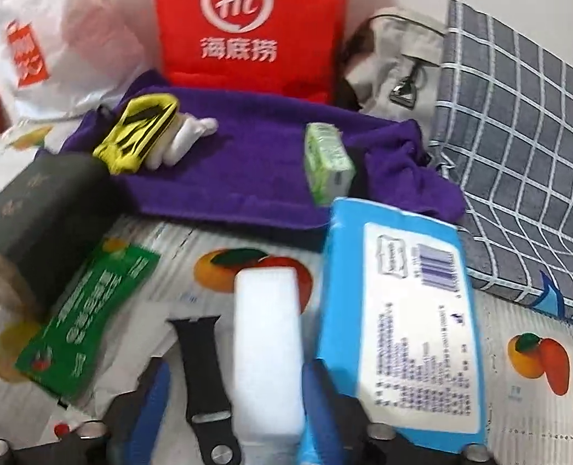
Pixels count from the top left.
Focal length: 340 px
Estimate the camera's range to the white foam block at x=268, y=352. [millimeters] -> 135 millimeters.
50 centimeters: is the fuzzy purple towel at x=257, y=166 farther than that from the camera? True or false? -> False.
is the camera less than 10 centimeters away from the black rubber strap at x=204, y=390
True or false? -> False.
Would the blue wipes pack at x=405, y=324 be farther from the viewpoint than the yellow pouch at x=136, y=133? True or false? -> False.
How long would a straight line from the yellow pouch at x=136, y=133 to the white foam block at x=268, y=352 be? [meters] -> 0.253 meters.
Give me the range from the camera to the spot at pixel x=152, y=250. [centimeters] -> 24.0 centimeters.
